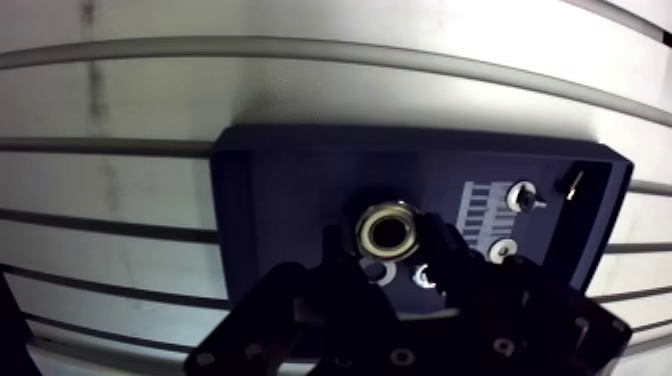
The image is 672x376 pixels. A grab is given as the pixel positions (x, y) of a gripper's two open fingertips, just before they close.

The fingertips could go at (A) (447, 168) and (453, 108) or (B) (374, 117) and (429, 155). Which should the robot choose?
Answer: A

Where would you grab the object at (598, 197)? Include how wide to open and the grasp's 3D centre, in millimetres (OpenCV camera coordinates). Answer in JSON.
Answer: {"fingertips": [[463, 102], [463, 177]], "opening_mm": 36, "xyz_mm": [67, -24, 170]}

